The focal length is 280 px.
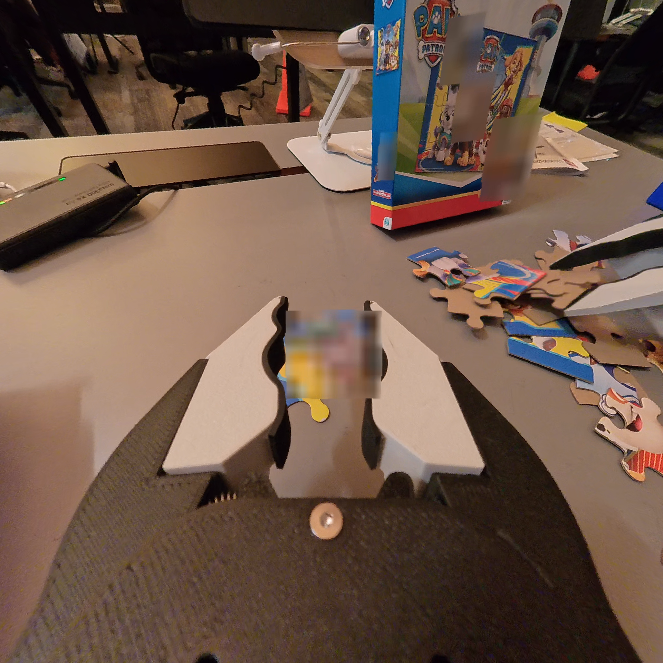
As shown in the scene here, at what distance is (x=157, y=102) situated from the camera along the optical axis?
2352mm

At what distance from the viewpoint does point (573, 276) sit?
25.9 centimetres

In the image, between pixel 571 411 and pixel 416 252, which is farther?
pixel 416 252

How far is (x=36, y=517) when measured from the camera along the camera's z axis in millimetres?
141

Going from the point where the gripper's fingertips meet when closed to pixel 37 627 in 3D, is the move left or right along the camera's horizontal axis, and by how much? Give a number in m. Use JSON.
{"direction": "left", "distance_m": 0.044}

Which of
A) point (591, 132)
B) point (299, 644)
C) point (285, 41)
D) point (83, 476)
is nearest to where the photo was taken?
point (299, 644)

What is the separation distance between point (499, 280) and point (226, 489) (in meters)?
0.279

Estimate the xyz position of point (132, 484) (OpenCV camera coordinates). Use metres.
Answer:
(-0.042, 0.033, 0.059)

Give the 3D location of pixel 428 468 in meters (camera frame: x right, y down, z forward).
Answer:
(0.022, 0.031, 0.063)

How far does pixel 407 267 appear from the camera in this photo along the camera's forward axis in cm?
27.9

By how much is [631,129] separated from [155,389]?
14.636 ft

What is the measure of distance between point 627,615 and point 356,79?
1.470ft

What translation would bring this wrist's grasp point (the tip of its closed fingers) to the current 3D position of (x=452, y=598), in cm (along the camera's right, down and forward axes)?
(1.8, 5.4, -11.1)

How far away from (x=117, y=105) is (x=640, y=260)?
332.9 centimetres

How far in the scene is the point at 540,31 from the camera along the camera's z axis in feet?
0.821

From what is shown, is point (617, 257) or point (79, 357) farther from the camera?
point (617, 257)

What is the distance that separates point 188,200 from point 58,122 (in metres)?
1.733

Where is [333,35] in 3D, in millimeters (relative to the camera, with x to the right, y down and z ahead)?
(2, -257, 241)

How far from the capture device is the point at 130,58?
9.811ft

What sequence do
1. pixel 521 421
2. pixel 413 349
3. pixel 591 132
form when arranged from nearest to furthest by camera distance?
pixel 413 349 → pixel 521 421 → pixel 591 132

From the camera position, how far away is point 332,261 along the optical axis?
276 mm

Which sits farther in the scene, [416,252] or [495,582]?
[416,252]

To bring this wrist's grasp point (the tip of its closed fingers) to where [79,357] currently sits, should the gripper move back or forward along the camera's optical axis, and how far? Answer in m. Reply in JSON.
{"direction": "forward", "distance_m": 0.041}

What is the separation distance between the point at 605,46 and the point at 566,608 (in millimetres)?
3178

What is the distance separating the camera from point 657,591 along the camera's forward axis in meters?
0.143

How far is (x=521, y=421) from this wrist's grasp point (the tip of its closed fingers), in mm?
157

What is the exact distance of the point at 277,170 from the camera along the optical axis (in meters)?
0.379
